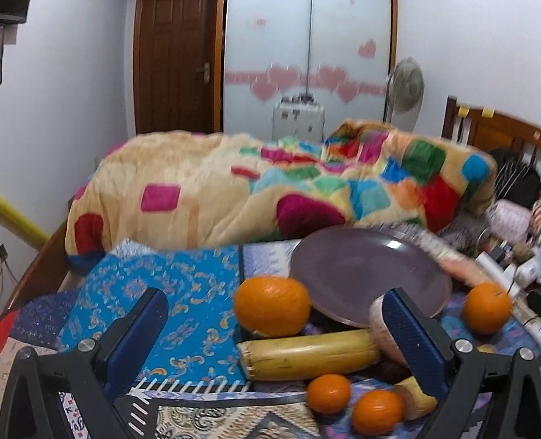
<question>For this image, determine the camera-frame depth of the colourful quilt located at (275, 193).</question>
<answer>Around 530 mm.</answer>
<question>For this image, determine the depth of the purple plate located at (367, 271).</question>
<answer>Around 301 mm.</answer>
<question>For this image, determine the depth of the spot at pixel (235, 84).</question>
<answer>Around 1841 mm.</answer>
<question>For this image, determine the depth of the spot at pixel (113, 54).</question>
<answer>Around 1728 mm.</answer>
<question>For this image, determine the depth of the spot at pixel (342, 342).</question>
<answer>Around 180 mm.</answer>
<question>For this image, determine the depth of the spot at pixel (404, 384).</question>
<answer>Around 141 mm.</answer>
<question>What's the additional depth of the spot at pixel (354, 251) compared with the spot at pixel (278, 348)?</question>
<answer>The gap is 154 mm.</answer>
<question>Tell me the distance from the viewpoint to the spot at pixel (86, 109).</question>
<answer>Roughly 1473 mm from the viewpoint.</answer>
